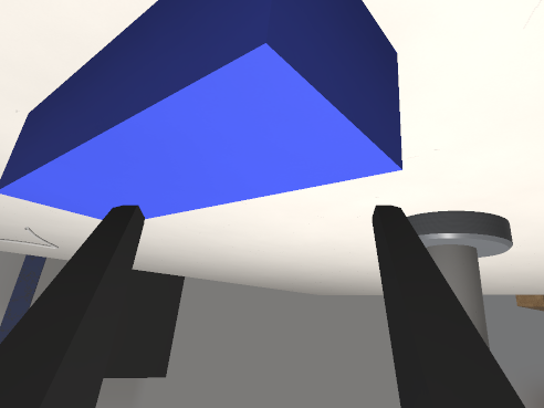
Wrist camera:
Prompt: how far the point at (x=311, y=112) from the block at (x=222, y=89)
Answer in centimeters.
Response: 1.9 cm

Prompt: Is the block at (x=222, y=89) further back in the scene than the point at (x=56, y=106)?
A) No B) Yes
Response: A) No

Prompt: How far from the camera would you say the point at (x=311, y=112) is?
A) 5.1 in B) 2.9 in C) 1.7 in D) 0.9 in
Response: B) 2.9 in

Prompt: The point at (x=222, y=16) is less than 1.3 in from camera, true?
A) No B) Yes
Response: A) No

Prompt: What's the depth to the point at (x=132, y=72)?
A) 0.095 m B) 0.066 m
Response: A) 0.095 m

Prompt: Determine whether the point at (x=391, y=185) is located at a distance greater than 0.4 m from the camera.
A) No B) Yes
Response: A) No

